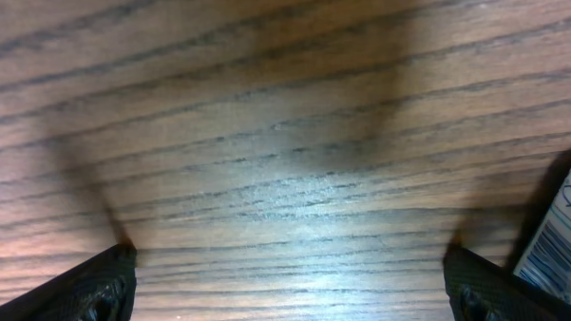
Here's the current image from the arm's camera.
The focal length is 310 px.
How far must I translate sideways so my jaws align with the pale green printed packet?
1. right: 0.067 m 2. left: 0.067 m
1.
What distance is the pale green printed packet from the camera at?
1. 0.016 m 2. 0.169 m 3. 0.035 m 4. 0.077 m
4.
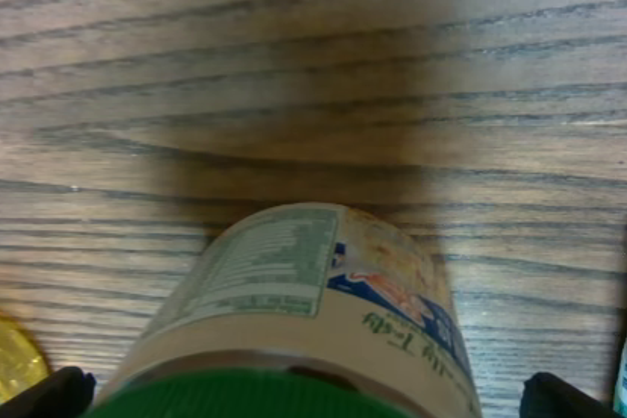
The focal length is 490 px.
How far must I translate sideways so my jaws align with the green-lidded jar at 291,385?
left: 0.003 m
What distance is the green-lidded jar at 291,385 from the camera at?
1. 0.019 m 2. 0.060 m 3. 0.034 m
2.
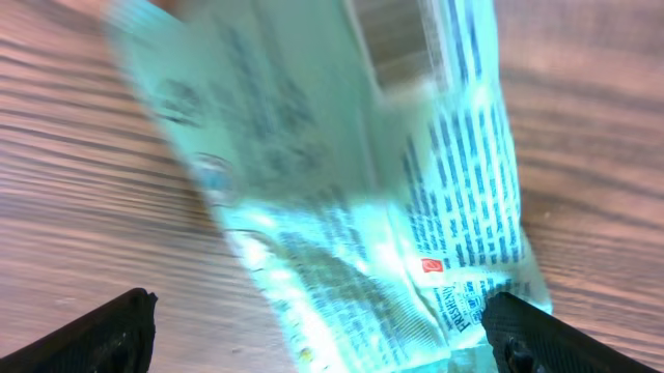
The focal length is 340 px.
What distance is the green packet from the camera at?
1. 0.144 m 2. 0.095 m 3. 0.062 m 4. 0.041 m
2.
